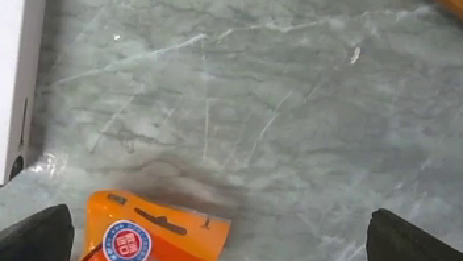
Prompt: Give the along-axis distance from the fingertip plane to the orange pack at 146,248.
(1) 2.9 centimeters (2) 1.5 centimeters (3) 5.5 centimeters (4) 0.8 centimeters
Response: (3)

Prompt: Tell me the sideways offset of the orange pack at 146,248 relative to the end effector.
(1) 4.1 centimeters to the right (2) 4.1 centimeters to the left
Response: (2)

